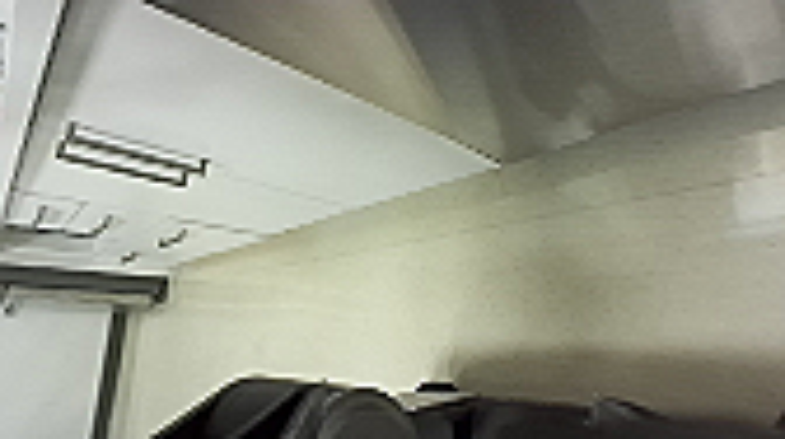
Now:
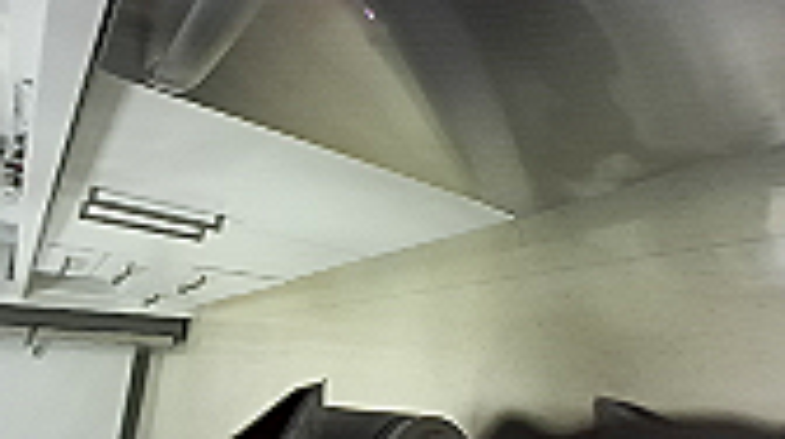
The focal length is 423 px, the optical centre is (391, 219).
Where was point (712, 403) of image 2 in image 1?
[675, 335]
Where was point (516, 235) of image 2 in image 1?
[498, 184]
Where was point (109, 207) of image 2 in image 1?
[88, 147]
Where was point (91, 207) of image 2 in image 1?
[68, 146]
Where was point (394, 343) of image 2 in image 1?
[377, 293]
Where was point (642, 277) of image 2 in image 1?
[617, 222]
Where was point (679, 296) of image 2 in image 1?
[650, 238]
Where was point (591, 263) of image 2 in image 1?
[569, 210]
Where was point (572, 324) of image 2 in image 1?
[549, 268]
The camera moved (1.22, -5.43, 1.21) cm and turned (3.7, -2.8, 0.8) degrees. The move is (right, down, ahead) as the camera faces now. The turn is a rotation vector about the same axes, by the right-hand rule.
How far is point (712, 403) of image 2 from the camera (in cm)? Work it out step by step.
Match in image 1: (675, 335)
Lens distortion: small
Without the rotation = (675, 335) rotated by (-3.7, 2.8, -0.8) degrees = (714, 365)
Disparity in y = 365 - 403 = -38 px
Pixels from centre = 365 - 219 = 146 px
Depth = (focal length * move down - pixels from centre * move ahead) / disparity = (423 * (-5.43) - 146 * 1.21) / (-38) = (-2296.89 - 176.66) / (-38) = -2473.55 / (-38) = 65.1 cm
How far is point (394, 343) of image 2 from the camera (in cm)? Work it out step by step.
Match in image 1: (377, 293)
Lens distortion: small
Without the rotation = (377, 293) rotated by (-3.7, 2.8, -0.8) degrees = (399, 322)
Disparity in y = 322 - 343 = -21 px
Pixels from centre = 322 - 219 = 103 px
Depth = (focal length * move down - pixels from centre * move ahead) / disparity = (423 * (-5.43) - 103 * 1.21) / (-21) = (-2296.89 - 124.63) / (-21) = -2421.52 / (-21) = 115.3 cm
